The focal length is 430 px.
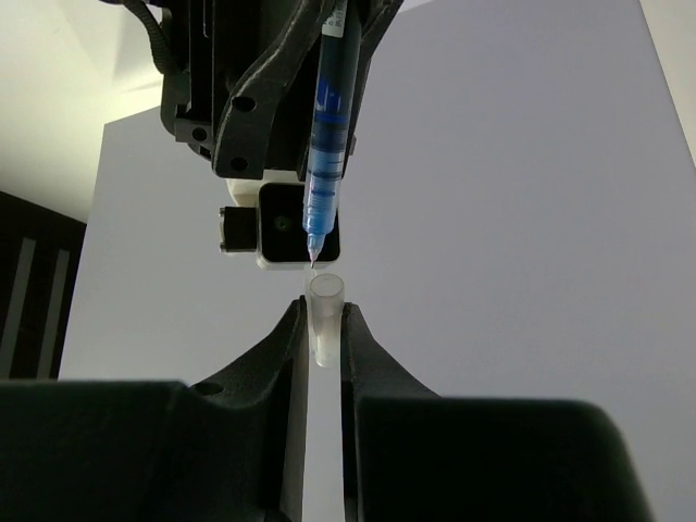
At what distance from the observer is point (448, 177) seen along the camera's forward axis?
0.72 meters

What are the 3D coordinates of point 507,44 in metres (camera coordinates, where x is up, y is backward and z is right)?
(0.387, -0.742, 0.283)

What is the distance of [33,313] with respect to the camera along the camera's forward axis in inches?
73.76

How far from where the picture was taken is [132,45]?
0.99m

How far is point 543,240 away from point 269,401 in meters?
0.65

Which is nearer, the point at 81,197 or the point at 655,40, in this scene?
the point at 655,40

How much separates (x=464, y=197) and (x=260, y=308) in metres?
0.42

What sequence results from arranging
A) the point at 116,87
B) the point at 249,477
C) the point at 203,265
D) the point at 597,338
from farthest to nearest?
the point at 116,87, the point at 203,265, the point at 597,338, the point at 249,477

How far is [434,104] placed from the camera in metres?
0.77

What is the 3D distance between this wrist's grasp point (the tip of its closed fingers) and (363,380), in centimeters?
6.8

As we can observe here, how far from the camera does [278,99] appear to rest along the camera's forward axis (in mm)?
142

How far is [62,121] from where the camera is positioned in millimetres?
1238

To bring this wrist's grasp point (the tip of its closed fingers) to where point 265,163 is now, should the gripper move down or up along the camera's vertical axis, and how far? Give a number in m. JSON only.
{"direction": "up", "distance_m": 0.061}

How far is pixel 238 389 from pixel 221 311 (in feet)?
2.65

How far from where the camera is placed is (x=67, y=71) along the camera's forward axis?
106.5 centimetres

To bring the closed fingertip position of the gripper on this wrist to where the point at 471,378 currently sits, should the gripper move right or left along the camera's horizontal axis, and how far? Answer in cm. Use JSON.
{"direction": "right", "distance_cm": 19.0}

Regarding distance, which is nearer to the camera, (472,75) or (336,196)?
(336,196)

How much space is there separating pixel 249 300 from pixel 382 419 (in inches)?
31.86

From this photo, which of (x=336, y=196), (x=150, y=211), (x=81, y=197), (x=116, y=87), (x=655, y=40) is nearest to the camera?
(x=336, y=196)

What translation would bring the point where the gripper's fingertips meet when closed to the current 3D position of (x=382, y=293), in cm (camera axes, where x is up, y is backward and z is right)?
(-3.1, -56.7, 6.6)

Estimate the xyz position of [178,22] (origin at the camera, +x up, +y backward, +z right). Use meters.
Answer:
(0.128, -0.224, -0.089)

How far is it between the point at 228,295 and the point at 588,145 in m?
0.68

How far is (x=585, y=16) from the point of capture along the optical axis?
698mm

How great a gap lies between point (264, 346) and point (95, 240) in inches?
44.79

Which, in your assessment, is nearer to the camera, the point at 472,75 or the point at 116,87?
the point at 472,75

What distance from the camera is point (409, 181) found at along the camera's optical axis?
0.75 metres

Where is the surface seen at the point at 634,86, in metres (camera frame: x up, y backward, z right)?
(0.269, -0.638, 0.437)
